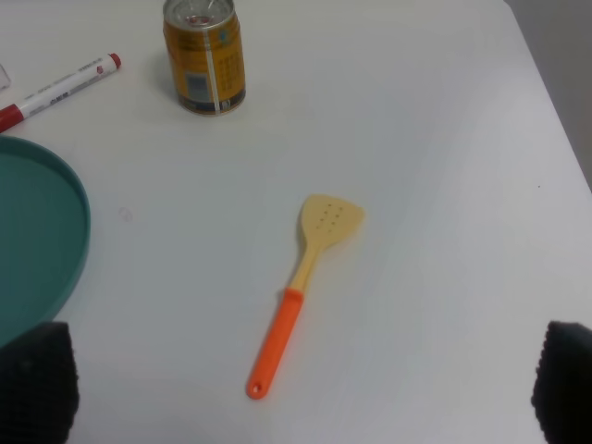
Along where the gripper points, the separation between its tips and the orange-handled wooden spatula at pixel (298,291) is 25 cm.
